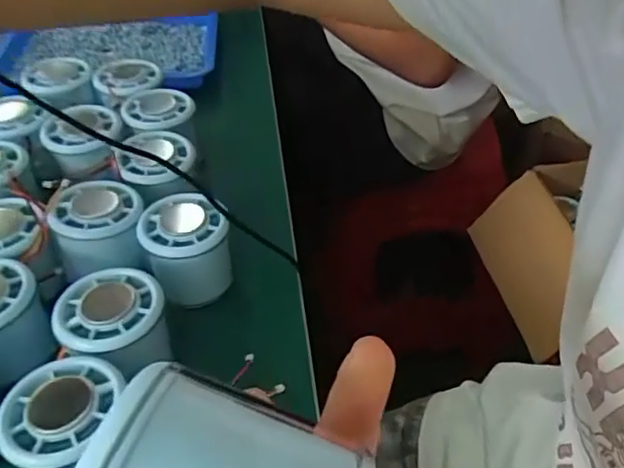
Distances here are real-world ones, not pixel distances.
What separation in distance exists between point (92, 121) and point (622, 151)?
0.396 m

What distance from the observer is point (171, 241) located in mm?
385

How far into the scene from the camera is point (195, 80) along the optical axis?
0.613 meters

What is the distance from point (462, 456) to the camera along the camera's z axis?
448 mm

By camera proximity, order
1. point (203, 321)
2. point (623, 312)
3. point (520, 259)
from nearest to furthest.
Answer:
point (623, 312), point (203, 321), point (520, 259)

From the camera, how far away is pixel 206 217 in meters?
0.396

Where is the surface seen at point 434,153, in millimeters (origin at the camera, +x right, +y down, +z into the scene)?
(179, -117, 838)

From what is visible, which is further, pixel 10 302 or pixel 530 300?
pixel 530 300

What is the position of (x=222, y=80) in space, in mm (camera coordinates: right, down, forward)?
(-91, -159, 616)

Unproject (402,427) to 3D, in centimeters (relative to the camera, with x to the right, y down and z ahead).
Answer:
(7.8, 16.4, 50.6)

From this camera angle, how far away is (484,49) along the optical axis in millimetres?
262

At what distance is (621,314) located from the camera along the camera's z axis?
24.6 centimetres

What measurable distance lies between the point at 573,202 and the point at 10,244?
577mm

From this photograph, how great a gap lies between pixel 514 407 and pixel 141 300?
273 mm

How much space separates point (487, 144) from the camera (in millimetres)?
875

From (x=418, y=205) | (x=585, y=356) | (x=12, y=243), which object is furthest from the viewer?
(x=418, y=205)

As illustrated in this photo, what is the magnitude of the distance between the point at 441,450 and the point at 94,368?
273 millimetres

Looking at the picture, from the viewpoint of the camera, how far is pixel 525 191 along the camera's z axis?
0.656 m

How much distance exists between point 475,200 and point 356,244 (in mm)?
236

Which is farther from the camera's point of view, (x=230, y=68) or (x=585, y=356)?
(x=230, y=68)

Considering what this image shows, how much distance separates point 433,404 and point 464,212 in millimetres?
508

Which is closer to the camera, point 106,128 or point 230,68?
point 106,128

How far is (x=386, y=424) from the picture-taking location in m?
0.518
